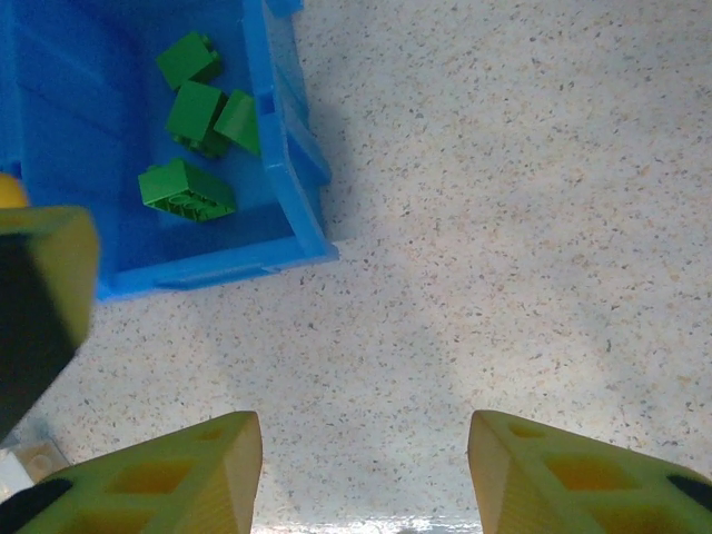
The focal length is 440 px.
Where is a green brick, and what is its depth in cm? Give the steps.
Location: (198, 105)
Edges: (192, 149), (214, 88)
Size in pixels = √((214 − 192)² + (149 − 88)²) = 65 px
Physical size ≈ 4.4 cm
Depth = focal length × physical size / size in pixels = 440 × 4.4 / 65 = 29.8 cm
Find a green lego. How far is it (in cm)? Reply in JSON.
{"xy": [176, 188], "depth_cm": 25.6}
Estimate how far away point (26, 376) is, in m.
0.106
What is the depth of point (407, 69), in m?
0.306
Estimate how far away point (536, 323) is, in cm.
27.6
